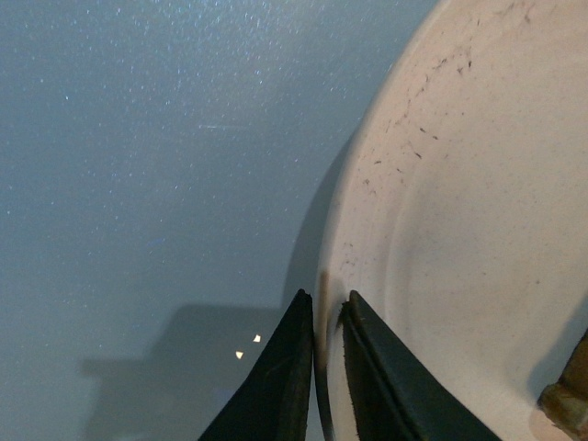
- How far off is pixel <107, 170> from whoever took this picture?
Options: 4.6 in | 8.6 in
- 4.6 in
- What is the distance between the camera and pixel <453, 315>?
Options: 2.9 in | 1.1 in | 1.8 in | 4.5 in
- 4.5 in
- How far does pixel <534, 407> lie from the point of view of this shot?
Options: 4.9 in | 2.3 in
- 4.9 in
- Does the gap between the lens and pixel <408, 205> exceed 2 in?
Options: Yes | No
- Yes
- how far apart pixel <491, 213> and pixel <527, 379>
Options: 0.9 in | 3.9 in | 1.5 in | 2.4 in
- 2.4 in
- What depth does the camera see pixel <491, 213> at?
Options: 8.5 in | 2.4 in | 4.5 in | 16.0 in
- 4.5 in
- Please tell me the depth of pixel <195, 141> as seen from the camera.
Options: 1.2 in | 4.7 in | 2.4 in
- 4.7 in
